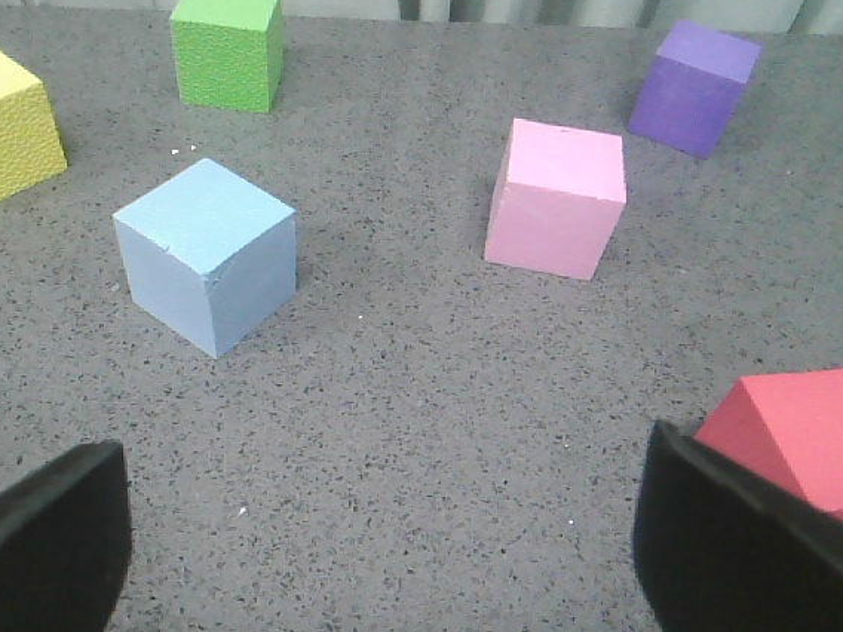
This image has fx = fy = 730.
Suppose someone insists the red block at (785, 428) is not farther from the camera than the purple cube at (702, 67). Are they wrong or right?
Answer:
right
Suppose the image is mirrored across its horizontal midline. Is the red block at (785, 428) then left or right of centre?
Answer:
right
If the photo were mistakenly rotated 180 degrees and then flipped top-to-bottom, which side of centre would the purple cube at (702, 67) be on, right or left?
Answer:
left
